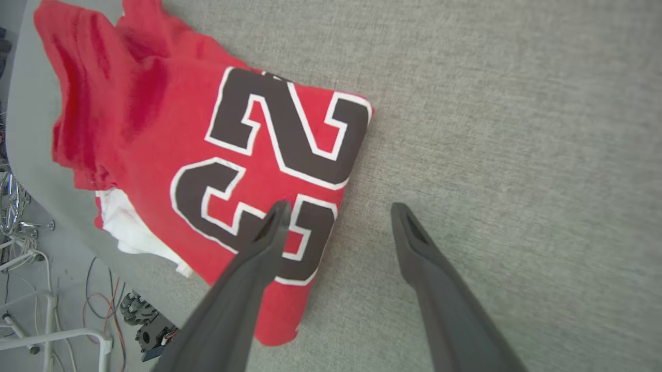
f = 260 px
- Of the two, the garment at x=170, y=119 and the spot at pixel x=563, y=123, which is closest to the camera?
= spot at pixel x=563, y=123
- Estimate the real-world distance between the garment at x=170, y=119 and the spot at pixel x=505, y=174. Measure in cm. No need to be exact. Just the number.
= 17
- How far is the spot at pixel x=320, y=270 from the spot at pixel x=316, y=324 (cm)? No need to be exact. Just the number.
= 3
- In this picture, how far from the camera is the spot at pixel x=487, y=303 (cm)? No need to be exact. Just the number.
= 11
